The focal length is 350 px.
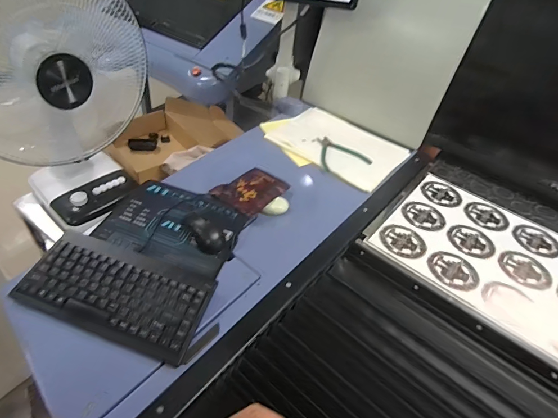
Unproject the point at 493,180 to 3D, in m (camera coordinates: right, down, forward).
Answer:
(0.519, -0.069, 0.945)

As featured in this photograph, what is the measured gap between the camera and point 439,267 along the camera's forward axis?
70.4cm

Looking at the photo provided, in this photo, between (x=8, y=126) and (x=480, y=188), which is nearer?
(x=8, y=126)

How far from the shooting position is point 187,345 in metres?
0.492

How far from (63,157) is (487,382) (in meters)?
1.056

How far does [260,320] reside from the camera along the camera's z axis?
565mm

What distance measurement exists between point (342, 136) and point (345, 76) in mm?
192

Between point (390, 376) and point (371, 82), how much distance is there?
2.516ft

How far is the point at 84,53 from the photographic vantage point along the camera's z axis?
2.754 ft

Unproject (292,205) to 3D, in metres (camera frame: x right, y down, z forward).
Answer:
(0.024, -0.006, 0.797)

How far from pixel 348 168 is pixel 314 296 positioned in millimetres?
381

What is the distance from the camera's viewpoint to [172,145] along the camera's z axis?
133.8 centimetres

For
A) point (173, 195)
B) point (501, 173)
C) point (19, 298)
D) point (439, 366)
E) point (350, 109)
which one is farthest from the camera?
point (350, 109)

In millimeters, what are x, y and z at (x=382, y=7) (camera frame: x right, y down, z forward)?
(260, -523, 961)

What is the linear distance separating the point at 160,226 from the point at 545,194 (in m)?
0.882

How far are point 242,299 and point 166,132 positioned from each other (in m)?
0.986

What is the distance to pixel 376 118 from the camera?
103.6cm

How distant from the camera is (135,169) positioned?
111.4 centimetres

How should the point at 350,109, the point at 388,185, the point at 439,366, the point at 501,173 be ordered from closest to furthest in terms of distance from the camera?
the point at 439,366, the point at 388,185, the point at 501,173, the point at 350,109

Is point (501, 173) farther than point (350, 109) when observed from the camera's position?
No

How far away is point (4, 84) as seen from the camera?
736 mm

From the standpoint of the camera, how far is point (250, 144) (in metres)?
0.900
